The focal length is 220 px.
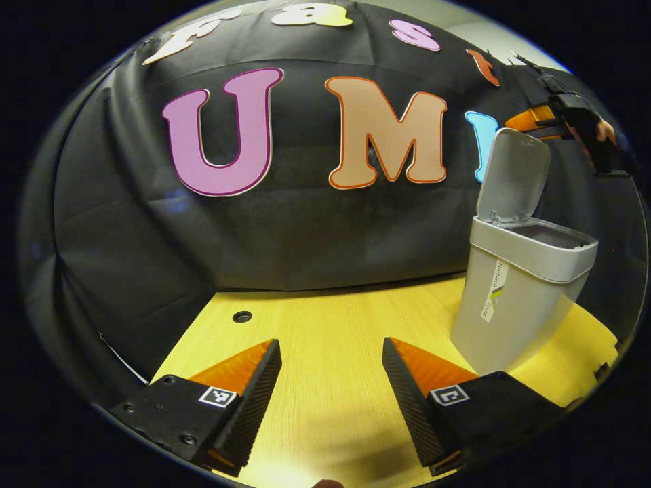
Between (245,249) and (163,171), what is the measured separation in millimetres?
309

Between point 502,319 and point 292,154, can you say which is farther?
point 292,154

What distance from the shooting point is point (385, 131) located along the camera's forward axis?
1.355 ft

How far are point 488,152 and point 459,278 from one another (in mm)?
478

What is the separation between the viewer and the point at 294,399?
0.260m

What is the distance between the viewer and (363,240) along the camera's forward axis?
51.3 centimetres

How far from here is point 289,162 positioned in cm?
41.5

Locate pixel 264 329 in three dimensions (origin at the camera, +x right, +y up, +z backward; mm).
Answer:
(-141, -219, -447)

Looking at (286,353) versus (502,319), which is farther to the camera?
(286,353)

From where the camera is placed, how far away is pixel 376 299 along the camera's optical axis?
1.785 feet

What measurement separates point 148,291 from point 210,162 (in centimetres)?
42.1

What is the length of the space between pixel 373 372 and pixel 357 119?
56.6 centimetres

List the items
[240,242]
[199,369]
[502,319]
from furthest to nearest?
[240,242] > [199,369] > [502,319]

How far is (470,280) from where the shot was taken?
0.301 m

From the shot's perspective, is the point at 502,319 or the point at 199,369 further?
the point at 199,369

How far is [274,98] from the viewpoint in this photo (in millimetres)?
350

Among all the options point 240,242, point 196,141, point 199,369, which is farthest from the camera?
point 240,242

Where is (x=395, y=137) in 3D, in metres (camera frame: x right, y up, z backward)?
(0.156, 0.276, -0.422)

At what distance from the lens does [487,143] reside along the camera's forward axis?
1.511ft

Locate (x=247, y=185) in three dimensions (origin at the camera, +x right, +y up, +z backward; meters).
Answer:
(-0.163, 0.139, -0.417)

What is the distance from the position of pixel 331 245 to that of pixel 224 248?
0.853 ft

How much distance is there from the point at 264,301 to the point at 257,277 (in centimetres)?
8.3

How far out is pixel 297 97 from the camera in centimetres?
35.7
